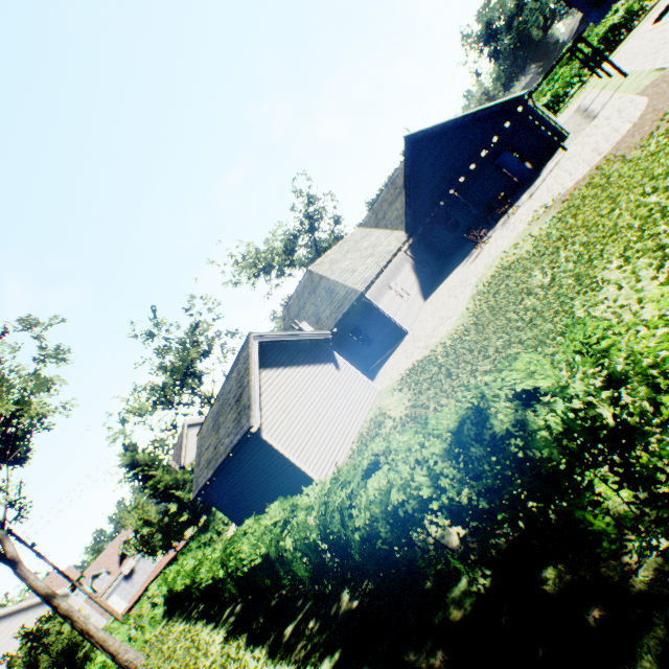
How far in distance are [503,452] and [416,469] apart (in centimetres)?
130

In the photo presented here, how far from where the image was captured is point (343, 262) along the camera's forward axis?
24078 millimetres

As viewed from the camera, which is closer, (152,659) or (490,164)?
(152,659)

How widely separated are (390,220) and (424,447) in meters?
26.9

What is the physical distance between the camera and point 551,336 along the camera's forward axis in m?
6.38

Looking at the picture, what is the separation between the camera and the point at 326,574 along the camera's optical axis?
19.5 ft

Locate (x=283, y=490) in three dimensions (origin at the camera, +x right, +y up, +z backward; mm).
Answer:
(-1988, -6128, -13117)

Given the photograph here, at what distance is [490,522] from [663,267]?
507cm

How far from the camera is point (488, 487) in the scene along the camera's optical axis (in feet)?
9.60

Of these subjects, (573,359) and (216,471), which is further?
(216,471)

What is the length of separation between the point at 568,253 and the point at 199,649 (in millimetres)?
15717

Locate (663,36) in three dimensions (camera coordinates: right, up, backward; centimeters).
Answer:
(1596, 1448, -1623)

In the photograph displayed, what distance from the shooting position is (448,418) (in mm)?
3885

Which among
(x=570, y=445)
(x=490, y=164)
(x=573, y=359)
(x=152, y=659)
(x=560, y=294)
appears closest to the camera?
(x=570, y=445)

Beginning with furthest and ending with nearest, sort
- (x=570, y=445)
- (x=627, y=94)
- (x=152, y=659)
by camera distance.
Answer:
(x=152, y=659)
(x=627, y=94)
(x=570, y=445)

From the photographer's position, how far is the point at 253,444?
1205 centimetres

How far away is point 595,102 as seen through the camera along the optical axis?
19062mm

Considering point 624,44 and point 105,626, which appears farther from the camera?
point 105,626

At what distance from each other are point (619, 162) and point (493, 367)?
7821mm

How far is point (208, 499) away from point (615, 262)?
19869 millimetres

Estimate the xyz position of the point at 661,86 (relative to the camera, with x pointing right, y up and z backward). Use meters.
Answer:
(11.05, 8.40, -11.32)

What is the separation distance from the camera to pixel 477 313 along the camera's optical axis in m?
11.0

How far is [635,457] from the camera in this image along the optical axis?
86.8 inches
